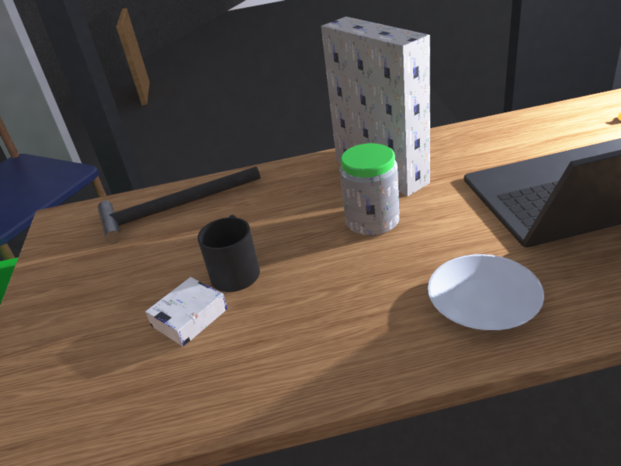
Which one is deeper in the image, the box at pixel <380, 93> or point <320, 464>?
Point <320, 464>.
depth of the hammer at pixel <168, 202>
1.01 m.
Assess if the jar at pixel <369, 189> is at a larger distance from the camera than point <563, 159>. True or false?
False.
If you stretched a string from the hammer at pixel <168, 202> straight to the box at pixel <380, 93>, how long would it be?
0.42 m.
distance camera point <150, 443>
0.63 m.
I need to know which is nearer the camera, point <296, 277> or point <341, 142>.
Point <296, 277>.
